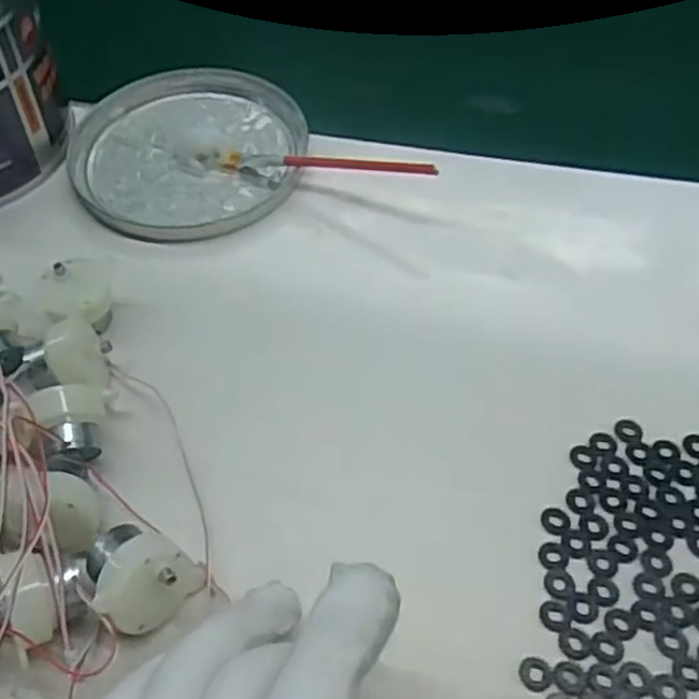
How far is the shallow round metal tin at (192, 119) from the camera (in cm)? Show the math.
Opposite edges: (66, 151), (307, 151)
Real span ≈ 13.6 cm
Apparent span = 307 - 66 = 241 px
Focal length ≈ 740 px
Distance from the camera = focal length · real span / apparent span = 740 · 13.6 / 241 = 41.8 cm
